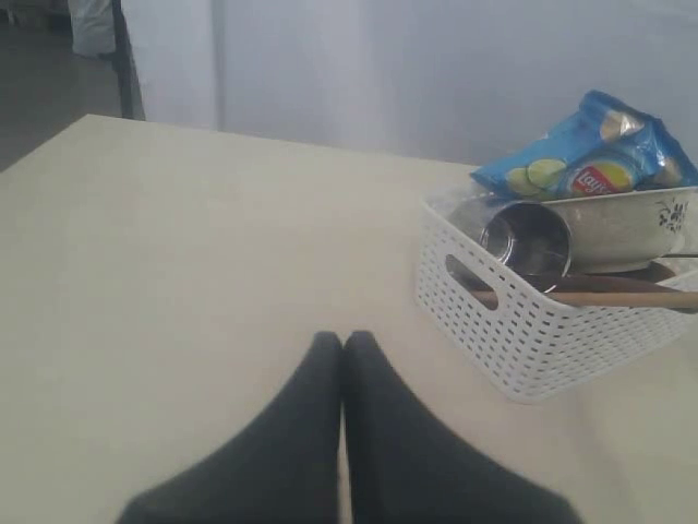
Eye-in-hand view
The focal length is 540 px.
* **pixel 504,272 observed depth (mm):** 328
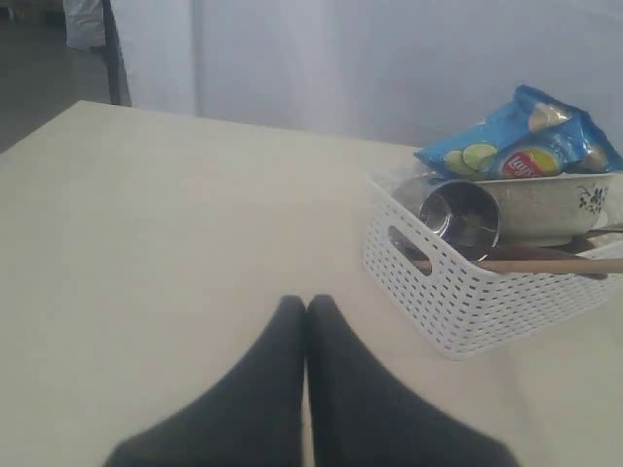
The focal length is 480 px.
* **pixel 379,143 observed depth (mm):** 705
